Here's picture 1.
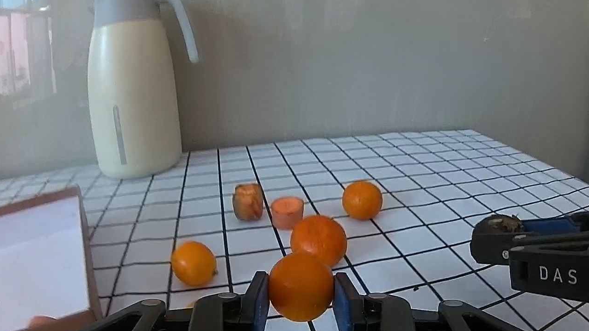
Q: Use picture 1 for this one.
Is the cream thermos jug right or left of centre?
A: left
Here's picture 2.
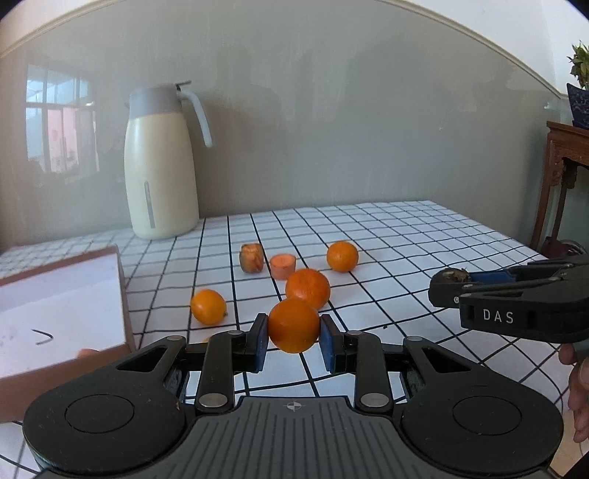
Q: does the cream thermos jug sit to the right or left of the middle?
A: left
